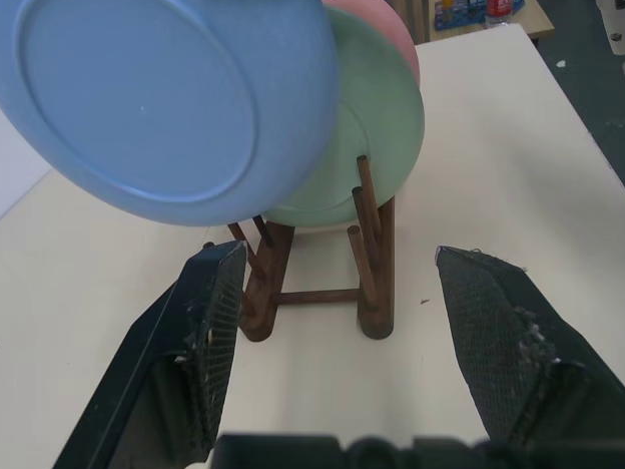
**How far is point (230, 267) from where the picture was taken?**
87 mm

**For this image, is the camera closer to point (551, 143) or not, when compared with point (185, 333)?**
no

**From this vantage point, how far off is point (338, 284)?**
312 mm

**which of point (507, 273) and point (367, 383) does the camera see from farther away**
point (367, 383)

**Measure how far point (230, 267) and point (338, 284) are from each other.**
230 mm

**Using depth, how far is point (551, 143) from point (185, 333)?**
394 mm

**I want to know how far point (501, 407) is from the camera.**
71 mm

